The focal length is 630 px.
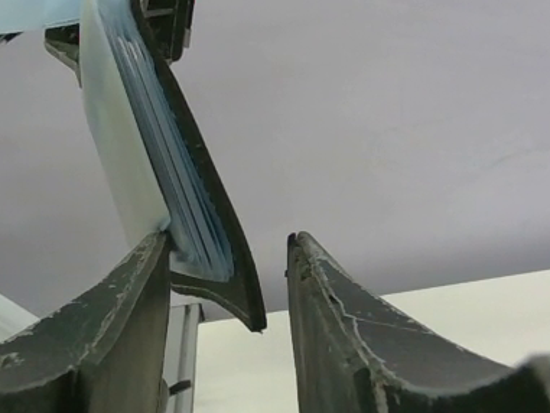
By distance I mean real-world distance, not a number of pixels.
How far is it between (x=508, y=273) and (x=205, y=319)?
0.403m

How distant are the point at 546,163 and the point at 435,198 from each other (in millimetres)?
139

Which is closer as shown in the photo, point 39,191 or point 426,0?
point 426,0

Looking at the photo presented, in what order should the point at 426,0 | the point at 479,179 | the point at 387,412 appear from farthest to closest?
1. the point at 479,179
2. the point at 426,0
3. the point at 387,412

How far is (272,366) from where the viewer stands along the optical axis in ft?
2.347

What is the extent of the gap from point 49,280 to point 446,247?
521 mm

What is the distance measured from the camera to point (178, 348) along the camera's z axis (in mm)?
764

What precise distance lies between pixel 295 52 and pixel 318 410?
64.0cm

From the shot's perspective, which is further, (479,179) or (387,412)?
(479,179)

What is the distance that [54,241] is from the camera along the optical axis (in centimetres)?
78.8

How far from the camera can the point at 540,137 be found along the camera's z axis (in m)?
0.766

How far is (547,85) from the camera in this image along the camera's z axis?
73.7 cm

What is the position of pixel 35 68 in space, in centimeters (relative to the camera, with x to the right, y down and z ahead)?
(-27.4, -15.8, 68.8)

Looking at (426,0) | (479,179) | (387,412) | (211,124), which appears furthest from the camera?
(479,179)

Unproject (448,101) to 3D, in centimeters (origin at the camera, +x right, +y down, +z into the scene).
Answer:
(20.1, -12.3, 73.9)

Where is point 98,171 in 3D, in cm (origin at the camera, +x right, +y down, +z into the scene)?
(-21.6, -4.4, 74.9)

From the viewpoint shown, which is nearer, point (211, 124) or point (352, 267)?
point (211, 124)

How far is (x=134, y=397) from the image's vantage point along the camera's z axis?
9.5 cm

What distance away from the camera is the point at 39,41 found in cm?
67.5

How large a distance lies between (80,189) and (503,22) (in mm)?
531

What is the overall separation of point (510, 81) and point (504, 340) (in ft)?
0.956

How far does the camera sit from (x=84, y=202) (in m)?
0.766

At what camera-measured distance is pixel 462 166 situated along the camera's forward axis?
777 millimetres
